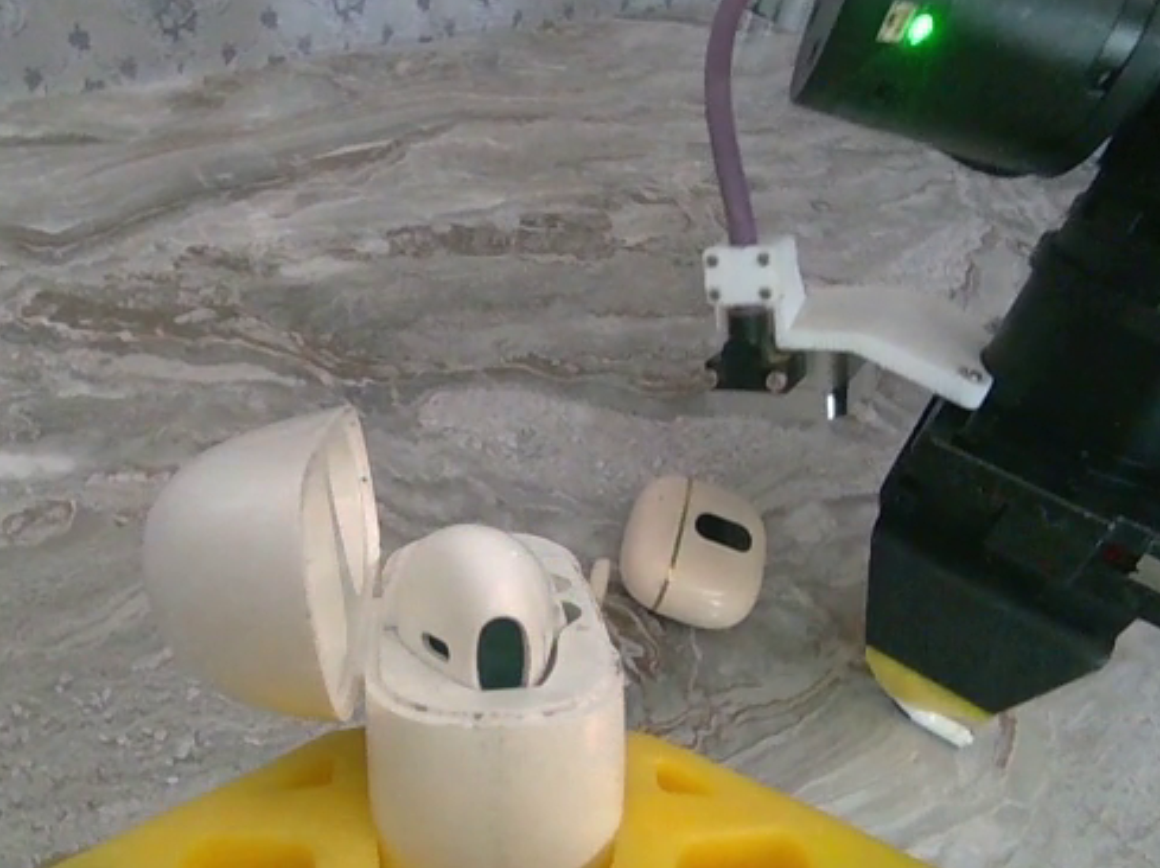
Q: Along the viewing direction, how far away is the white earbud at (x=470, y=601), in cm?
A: 7
